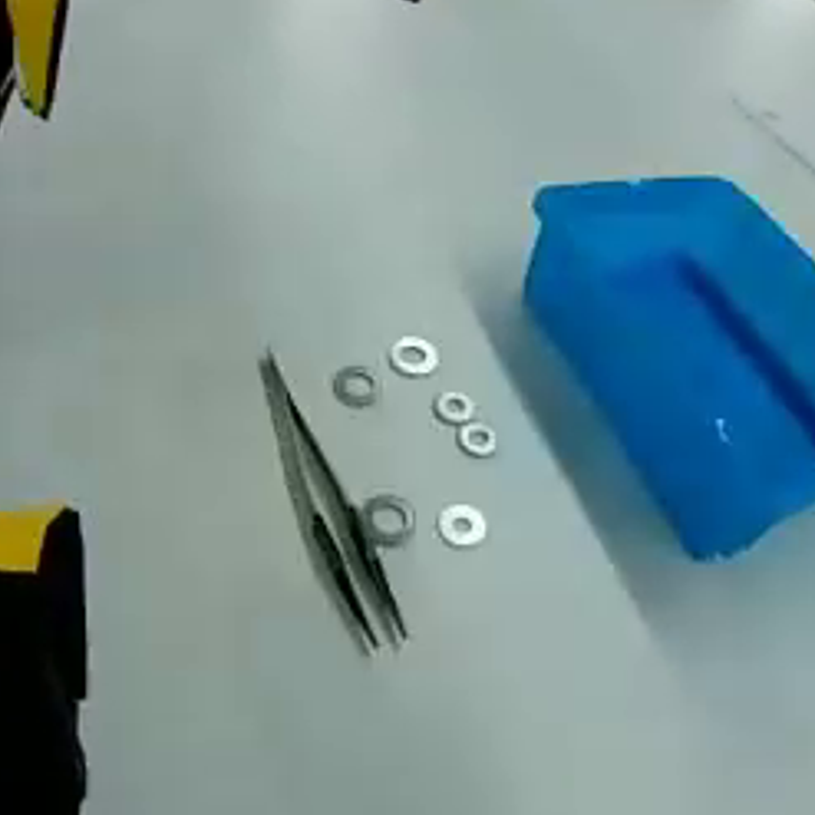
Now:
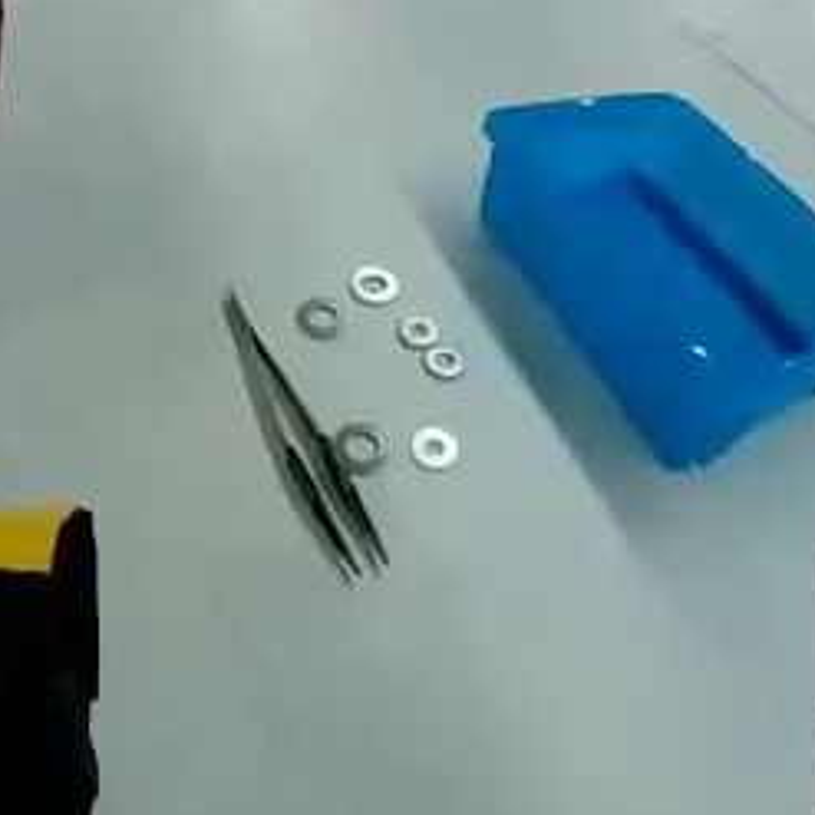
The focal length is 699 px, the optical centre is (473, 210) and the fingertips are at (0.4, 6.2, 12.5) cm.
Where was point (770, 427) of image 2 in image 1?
[798, 521]
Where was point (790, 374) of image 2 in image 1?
out of view
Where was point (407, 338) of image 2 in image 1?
[443, 412]
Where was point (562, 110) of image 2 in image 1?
[613, 191]
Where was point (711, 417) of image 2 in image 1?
[740, 510]
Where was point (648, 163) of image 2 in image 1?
[697, 249]
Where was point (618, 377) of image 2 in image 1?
[651, 466]
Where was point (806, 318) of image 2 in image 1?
out of view
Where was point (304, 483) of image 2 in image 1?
[330, 553]
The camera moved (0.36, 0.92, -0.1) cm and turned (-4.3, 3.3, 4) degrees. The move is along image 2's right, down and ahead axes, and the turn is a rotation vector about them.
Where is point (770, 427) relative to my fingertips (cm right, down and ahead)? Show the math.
In image 1: (798, 521)
Lens distortion: too large to triangulate
Estimated depth ≈ 25.7 cm
Right of the camera ≈ 12.1 cm
Down from the camera ≈ 8.8 cm
Offset = (right, down, depth) − fingertips = (12.1, 8.8, 25.7) − (0.4, 6.2, 12.5) = (11.7, 2.6, 13.2) cm
Between the fingers? no
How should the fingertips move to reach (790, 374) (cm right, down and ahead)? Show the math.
In image 1: out of view, so can't triangulate
Estimated depth ≈ 20.9 cm
Right of the camera ≈ 10.4 cm
Down from the camera ≈ 5.4 cm
Offset = (right, down, depth) − fingertips = (10.4, 5.4, 20.9) − (0.4, 6.2, 12.5) = (10.0, -0.8, 8.4) cm
Between the fingers? no
